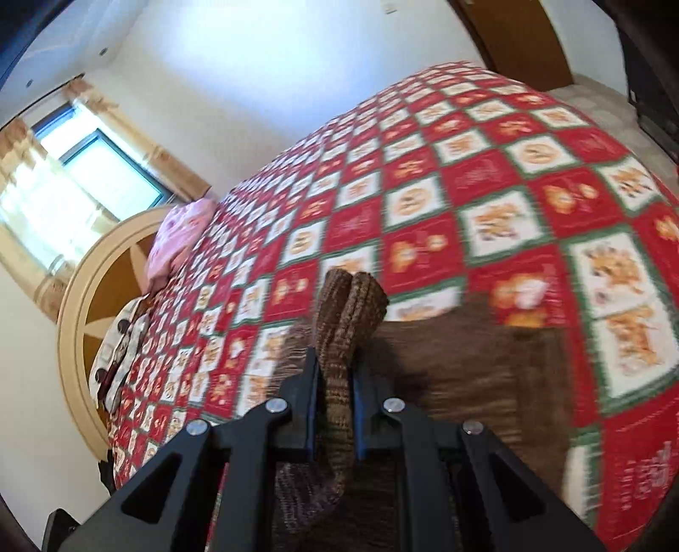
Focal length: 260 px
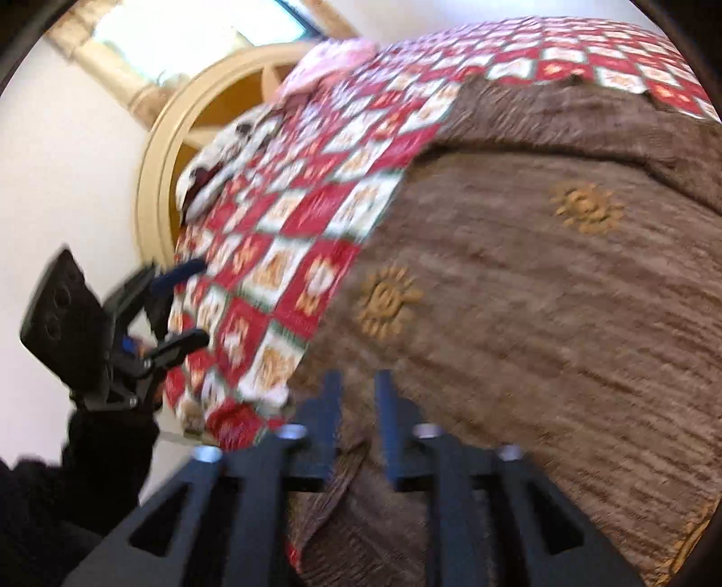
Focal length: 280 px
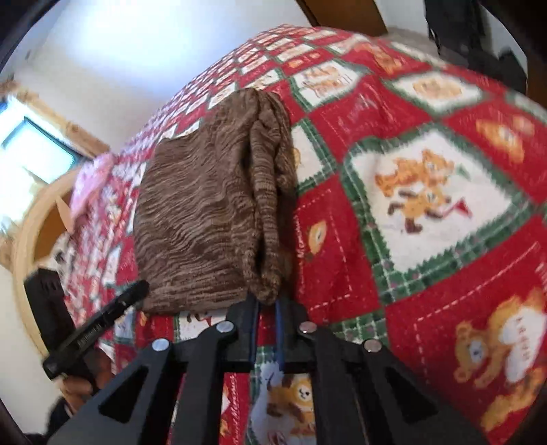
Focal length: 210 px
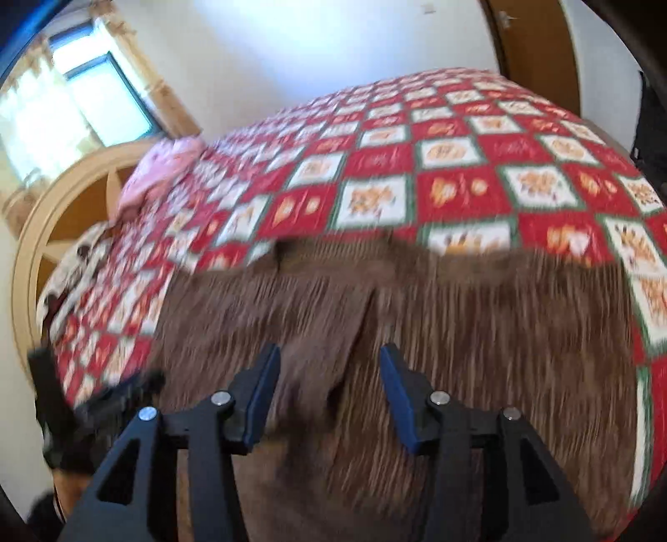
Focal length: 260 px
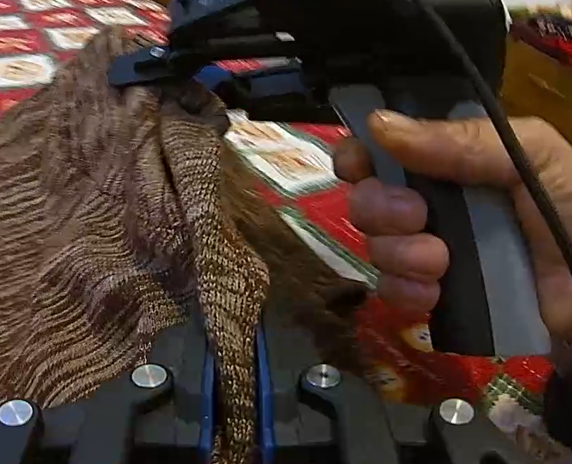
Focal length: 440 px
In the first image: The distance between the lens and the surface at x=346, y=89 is 56 in.
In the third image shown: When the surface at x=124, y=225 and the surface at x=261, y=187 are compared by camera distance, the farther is the surface at x=124, y=225.
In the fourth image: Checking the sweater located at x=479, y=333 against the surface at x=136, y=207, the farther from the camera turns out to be the surface at x=136, y=207.
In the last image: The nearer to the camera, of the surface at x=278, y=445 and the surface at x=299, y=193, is the surface at x=278, y=445.
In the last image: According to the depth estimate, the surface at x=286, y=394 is 3 in from the camera.
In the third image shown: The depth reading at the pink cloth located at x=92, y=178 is 41 in.
